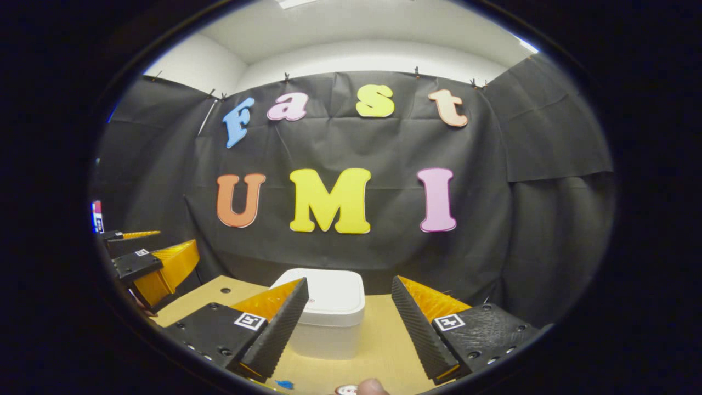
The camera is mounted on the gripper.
What's the camera's distance to point (x=437, y=174)? Use a full sentence.
The photo places point (x=437, y=174) at a depth of 0.678 m.
Figure out whether point (x=364, y=334) or point (x=222, y=252) is nearer the camera. Use a full sentence.
Between point (x=364, y=334) and point (x=222, y=252), the nearer to the camera turns out to be point (x=364, y=334).
How far away does point (x=252, y=136) sit from the point where this was shot? Use a full sentence.
Point (x=252, y=136) appears at a camera distance of 0.776 m.
